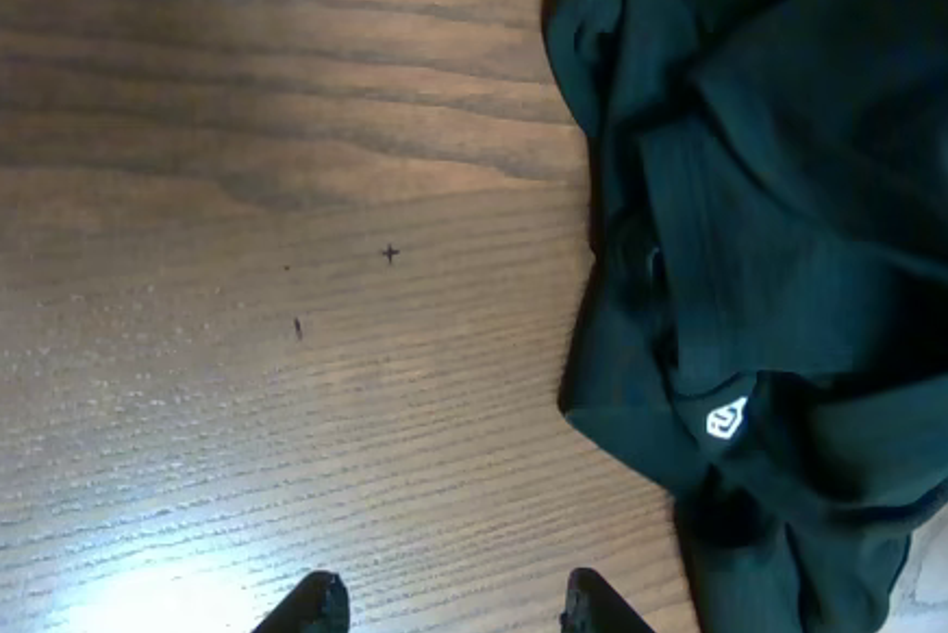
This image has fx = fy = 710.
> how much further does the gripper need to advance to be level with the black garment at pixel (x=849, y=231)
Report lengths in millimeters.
Estimated 145 millimeters.
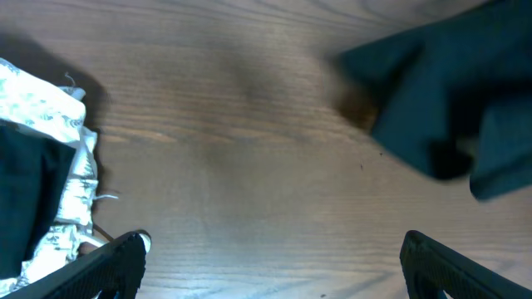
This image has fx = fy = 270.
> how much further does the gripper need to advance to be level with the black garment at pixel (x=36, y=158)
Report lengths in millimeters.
Estimated 141 millimeters.
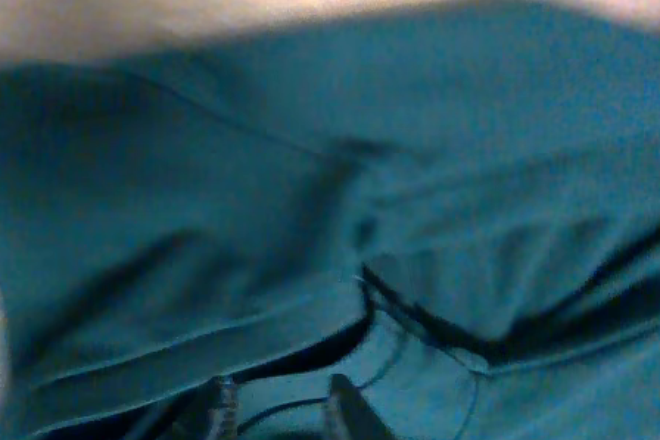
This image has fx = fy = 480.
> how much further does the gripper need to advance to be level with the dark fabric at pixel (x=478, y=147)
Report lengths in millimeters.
Estimated 153 millimeters.
